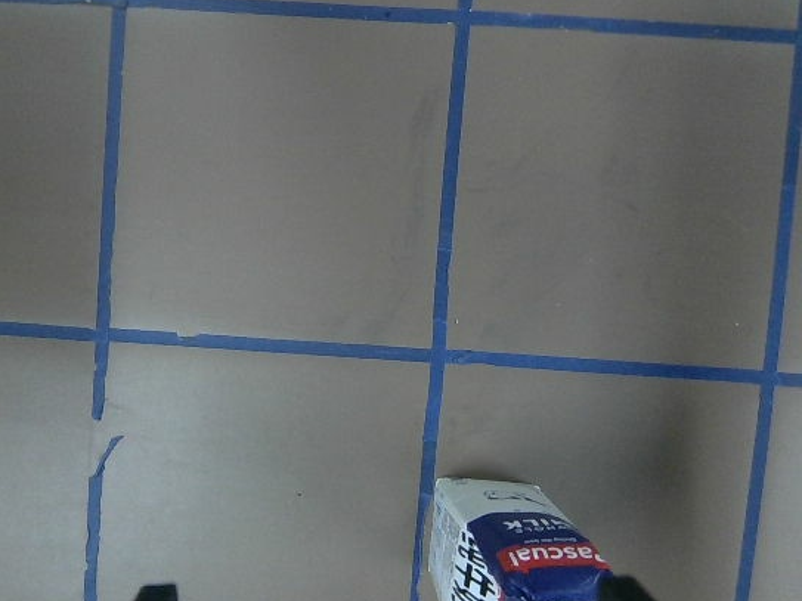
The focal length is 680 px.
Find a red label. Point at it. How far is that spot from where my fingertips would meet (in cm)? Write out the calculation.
Where the fingertips would meet: at (384, 599), depth: about 16.0 cm
Red label: at (525, 557), depth: about 33.8 cm
Ahead = object depth - fingertip depth = 33.8 - 16.0 = 17.8 cm
Right of the fingertips: about 8.2 cm
Down from the fingertips: about 4.7 cm
Total distance = sqrt(ahead^2 + right^2 + down^2) = sqrt(17.8^2 + 8.2^2 + 4.7^2) = 20.2 cm
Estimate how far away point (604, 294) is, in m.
0.489
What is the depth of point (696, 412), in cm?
49.4
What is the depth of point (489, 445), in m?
0.499
